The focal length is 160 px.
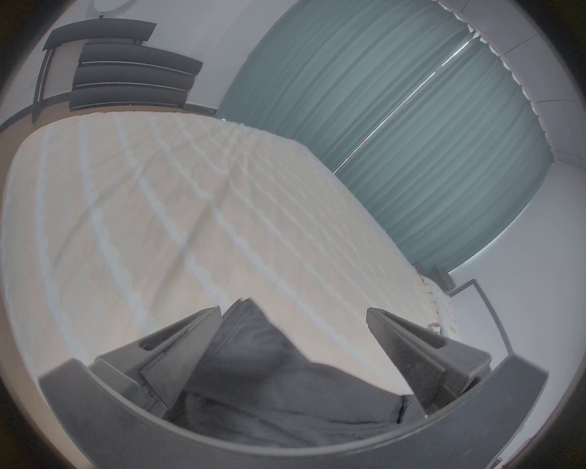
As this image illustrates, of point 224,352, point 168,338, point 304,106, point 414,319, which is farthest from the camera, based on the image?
point 304,106

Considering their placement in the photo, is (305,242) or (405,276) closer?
(305,242)

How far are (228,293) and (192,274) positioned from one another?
4.6 cm

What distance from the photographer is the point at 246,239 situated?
23.8 cm

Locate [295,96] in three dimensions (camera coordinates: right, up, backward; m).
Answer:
(0.035, 1.428, -1.310)

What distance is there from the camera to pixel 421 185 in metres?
1.195

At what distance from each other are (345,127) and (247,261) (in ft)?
5.262

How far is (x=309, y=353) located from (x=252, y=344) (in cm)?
9.0

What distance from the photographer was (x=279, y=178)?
0.452 meters

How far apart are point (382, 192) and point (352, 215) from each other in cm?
92.2

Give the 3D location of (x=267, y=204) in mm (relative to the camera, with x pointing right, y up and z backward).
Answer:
(-53, 65, -332)

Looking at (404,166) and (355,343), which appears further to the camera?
(404,166)

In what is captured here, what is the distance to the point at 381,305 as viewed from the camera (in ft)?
1.288

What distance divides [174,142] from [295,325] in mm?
405

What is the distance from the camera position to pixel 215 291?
163mm

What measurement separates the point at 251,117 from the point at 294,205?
186.1 cm

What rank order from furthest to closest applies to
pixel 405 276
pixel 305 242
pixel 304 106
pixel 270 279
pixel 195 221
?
1. pixel 304 106
2. pixel 405 276
3. pixel 305 242
4. pixel 270 279
5. pixel 195 221

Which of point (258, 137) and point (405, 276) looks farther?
point (405, 276)

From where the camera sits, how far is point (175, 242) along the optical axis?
15.8 centimetres

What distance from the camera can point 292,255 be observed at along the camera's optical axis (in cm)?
28.5

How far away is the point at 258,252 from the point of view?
0.240 m

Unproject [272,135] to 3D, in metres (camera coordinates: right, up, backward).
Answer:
(-0.107, 0.530, -0.756)

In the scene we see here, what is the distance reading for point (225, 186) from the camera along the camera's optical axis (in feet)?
0.895
